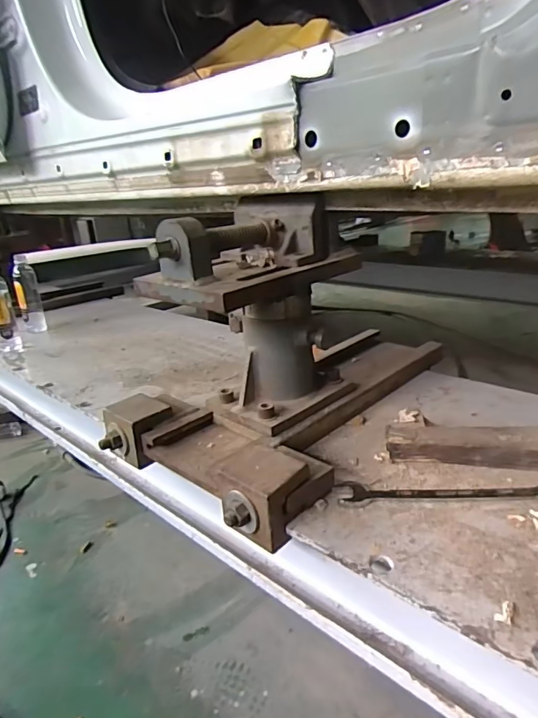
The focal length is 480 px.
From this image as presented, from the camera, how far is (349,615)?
21.72 inches

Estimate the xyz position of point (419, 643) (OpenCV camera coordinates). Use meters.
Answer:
(0.158, 0.299, 0.509)

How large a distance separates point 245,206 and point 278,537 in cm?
45.0

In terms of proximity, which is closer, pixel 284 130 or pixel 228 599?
pixel 284 130

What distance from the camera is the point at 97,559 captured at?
1338 mm

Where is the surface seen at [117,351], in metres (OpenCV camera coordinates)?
(-0.367, -0.019, 1.175)

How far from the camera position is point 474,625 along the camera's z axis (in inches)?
15.98

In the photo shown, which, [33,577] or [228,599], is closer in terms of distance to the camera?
[228,599]

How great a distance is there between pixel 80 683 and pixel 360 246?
2329 millimetres

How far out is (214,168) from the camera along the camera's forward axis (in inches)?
26.61

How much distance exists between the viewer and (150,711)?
0.91 meters

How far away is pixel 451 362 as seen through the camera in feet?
7.78

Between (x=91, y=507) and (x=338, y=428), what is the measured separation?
1.13m

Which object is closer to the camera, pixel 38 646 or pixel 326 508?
pixel 326 508

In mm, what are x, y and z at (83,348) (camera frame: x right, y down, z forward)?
(-470, -27, 1230)

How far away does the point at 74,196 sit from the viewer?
1.02 metres

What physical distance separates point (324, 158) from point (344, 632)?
1.707 ft

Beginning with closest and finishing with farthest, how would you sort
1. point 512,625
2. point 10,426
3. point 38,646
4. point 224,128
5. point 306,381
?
point 512,625 < point 224,128 < point 306,381 < point 38,646 < point 10,426

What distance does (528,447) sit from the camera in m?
0.59

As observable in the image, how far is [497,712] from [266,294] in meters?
0.47

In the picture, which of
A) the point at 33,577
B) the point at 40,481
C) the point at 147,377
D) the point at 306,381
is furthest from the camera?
the point at 40,481

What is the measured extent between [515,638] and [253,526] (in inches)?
10.33

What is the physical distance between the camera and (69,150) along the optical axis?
3.083ft
